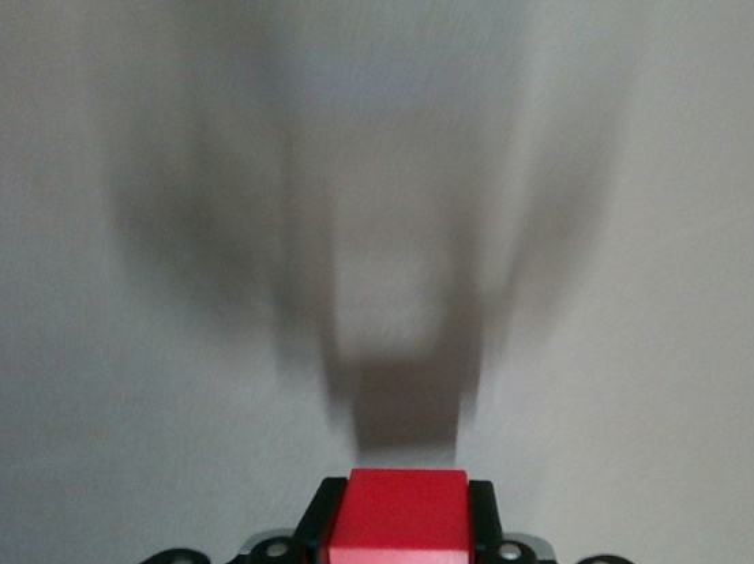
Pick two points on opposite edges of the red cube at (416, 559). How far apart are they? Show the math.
Real span ≈ 3.3 cm
Opposite edges: (330, 561), (471, 559)
Span in the image = √((471 − 330)² + (561 − 559)²) = 141 px
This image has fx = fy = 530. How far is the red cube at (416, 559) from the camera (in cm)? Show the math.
Depth = focal length × real span / span in the image = 530 × 3.3 / 141 = 12.4 cm
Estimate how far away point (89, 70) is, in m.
0.135
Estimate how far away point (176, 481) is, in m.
0.192
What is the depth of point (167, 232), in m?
0.154
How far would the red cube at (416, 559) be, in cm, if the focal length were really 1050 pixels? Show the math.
Depth = focal length × real span / span in the image = 1050 × 3.3 / 141 = 24.6 cm
